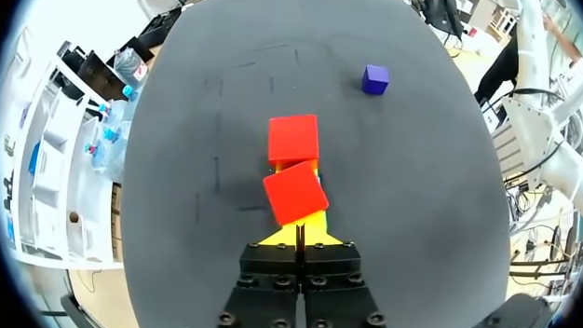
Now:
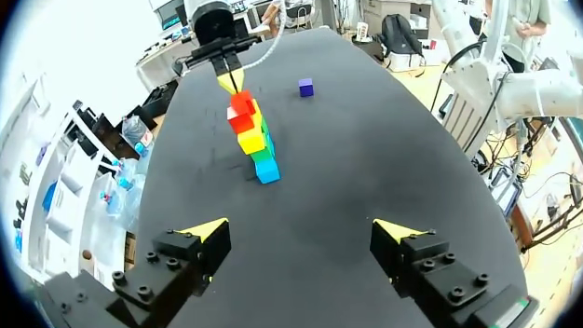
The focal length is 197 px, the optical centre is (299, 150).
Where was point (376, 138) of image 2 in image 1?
[450, 198]
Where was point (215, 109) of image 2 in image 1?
[220, 78]
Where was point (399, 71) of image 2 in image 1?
hidden
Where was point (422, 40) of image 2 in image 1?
[463, 24]
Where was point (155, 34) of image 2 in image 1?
out of view
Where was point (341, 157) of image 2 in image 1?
[409, 222]
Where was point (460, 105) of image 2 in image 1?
[509, 137]
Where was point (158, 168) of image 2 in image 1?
[138, 167]
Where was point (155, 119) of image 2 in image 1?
[152, 49]
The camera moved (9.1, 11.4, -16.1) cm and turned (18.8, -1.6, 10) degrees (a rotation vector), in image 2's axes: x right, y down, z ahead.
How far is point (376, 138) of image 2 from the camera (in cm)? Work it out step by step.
In image 1: (450, 198)
Lens distortion: too large to triangulate
Depth ≈ 33.7 cm
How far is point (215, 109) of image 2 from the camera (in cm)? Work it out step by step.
In image 1: (220, 78)
Lens distortion: too large to triangulate
Depth ≈ 48.9 cm
